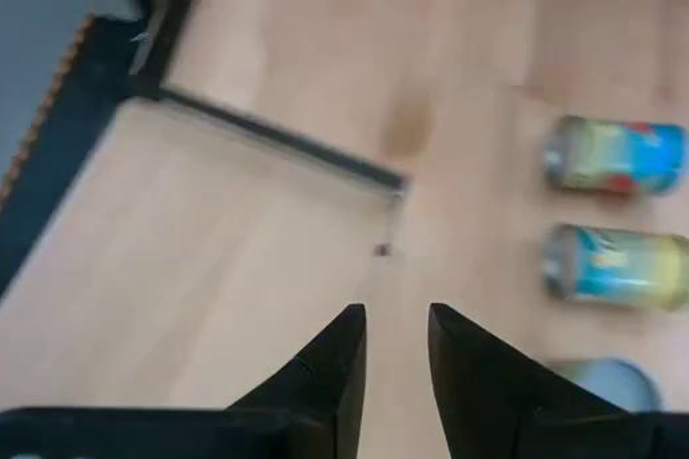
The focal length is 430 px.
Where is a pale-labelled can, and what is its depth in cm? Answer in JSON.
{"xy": [622, 267], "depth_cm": 34.8}
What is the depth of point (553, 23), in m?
0.491
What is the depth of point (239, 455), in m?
0.036
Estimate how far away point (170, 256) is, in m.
0.263
